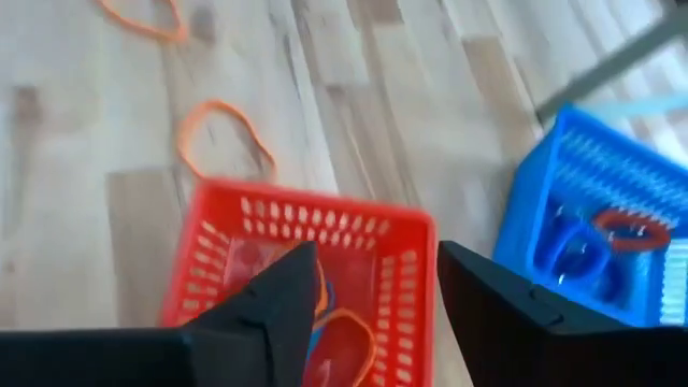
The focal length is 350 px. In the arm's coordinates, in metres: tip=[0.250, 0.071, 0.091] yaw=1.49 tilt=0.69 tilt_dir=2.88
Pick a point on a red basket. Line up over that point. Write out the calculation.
Red basket: at (355, 269)
Spot straight below the gripper: (343, 278)
Error right in the image: about 0.008 m
Error up in the image: about 0.006 m
Image right, in the arm's axes = (cos(yaw), sin(yaw)) = (cos(1.49), sin(1.49)) = (0.081, 0.997)
Image up, in the arm's axes = (-sin(yaw), cos(yaw)) = (-0.997, 0.081)
Move = error right * image right + error up * image up = 0.008 * (0.081, 0.997) + 0.006 * (-0.997, 0.081) = (-0.005, 0.008) m
Goal = tip + move = (0.250, 0.071) + (-0.005, 0.008) = (0.245, 0.079) m
Distance to move = sqrt((-0.005)^2 + 0.008^2) = 0.009 m
Lined up to begin with (within 0.02 m)? 0.009 < 0.02, so yes
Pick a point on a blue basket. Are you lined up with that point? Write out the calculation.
Blue basket: at (602, 215)
Spot straight below the gripper: (343, 278)
Error right in the image: about 0.188 m
Error up in the image: about 0.046 m
Image right, in the arm's axes = (cos(yaw), sin(yaw)) = (cos(1.49), sin(1.49)) = (0.081, 0.997)
Image up, in the arm's axes = (-sin(yaw), cos(yaw)) = (-0.997, 0.081)
Move = error right * image right + error up * image up = 0.188 * (0.081, 0.997) + 0.046 * (-0.997, 0.081) = (-0.031, 0.191) m
Goal = tip + move = (0.250, 0.071) + (-0.031, 0.191) = (0.219, 0.262) m
Distance to move = sqrt((-0.031)^2 + 0.191^2) = 0.193 m
Lined up (within 0.02 m)? 0.193 >= 0.02, so no
